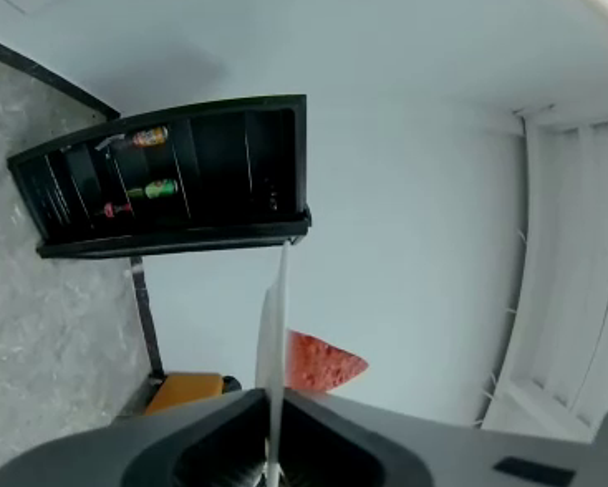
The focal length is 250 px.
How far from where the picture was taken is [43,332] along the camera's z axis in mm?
647

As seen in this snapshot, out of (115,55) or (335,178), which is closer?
(115,55)

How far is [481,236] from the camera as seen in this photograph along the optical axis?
149.2 cm

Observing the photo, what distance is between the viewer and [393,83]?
1188mm

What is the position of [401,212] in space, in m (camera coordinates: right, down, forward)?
(0.571, -0.183, 1.442)

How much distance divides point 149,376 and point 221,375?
536mm

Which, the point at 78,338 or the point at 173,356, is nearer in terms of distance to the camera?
the point at 78,338

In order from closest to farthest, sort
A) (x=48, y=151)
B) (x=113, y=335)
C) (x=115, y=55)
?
(x=48, y=151)
(x=115, y=55)
(x=113, y=335)

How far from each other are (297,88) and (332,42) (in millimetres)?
380

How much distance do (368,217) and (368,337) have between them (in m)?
0.741

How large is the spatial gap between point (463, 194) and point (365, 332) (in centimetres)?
105.2

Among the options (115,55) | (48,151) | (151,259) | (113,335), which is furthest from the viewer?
(151,259)

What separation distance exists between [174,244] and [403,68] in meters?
1.254

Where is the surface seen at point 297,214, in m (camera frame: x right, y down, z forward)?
(-0.020, -0.092, 0.791)

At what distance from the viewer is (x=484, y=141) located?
1.425 meters

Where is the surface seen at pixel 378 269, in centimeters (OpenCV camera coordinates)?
(44.4, 14.8, 146.9)

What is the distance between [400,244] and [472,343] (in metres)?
0.970

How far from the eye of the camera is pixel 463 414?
164.8 centimetres

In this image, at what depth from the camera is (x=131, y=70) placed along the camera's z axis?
33.09 inches

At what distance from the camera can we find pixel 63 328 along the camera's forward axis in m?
0.758

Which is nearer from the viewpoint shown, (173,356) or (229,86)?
(229,86)

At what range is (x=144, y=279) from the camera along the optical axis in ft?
4.565

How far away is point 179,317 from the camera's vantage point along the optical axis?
1.428 meters
